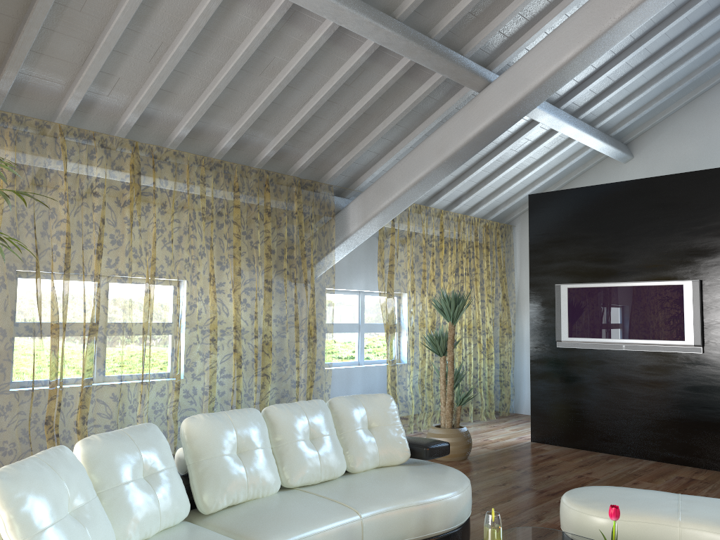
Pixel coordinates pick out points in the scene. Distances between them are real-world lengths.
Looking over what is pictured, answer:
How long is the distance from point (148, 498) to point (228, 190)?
7920 millimetres

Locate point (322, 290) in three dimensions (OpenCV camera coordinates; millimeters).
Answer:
(-700, 386, 11598)

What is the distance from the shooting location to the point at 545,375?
21.0ft

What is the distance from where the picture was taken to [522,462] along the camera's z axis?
5.54 meters

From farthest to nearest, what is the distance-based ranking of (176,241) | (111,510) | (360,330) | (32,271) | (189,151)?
(176,241), (32,271), (360,330), (189,151), (111,510)

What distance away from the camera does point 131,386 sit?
9034mm

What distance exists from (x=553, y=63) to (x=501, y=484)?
3270mm

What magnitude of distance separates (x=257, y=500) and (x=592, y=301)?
4255 millimetres

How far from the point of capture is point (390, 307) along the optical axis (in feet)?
76.6

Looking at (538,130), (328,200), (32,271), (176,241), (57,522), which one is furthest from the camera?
(328,200)

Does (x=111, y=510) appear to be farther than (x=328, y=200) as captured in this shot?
No

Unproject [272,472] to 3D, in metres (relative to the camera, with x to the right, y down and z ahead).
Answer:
(-0.42, 0.98, 3.02)

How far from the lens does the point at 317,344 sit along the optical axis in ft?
37.4

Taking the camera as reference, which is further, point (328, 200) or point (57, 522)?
point (328, 200)

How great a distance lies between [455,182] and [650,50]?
2.35 metres

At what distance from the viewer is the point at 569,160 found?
25.0 ft

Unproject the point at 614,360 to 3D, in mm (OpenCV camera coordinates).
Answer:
(2424, 862, 5947)

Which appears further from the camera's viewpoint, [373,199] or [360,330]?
[360,330]

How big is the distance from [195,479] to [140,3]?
2824 millimetres

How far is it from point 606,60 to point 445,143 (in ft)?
6.23

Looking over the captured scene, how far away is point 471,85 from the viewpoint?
204 inches

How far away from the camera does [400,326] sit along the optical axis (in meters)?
13.0

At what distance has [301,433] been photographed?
10.7ft
